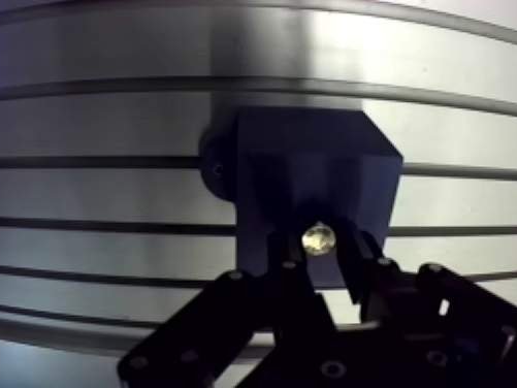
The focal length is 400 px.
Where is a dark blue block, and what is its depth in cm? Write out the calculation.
Pixel: (318, 162)
Opposite edges: (236, 190), (395, 192)
Size in pixels = √((395 − 236)² + (192 − 190)²) = 159 px
Physical size ≈ 7.4 cm
Distance from the camera = focal length × physical size / size in pixels = 400 × 7.4 / 159 = 18.6 cm
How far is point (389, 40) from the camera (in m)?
0.206
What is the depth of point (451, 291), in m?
0.117
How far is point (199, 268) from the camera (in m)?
0.285
